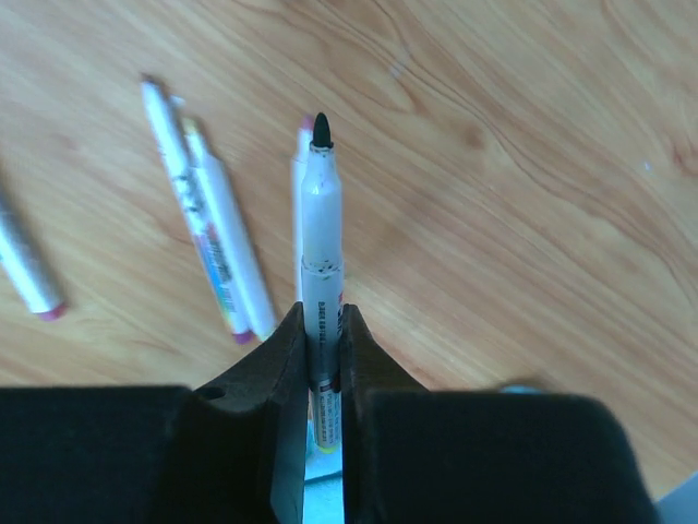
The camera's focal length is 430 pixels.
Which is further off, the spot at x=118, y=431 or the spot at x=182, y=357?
spot at x=182, y=357
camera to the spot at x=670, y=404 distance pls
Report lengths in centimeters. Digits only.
25.3
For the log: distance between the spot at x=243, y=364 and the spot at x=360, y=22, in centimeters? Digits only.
14.6
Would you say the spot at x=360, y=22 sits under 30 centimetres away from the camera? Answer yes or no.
Yes.
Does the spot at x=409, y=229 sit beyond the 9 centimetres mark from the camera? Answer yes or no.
Yes.
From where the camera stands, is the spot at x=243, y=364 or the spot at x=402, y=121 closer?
spot at x=243, y=364
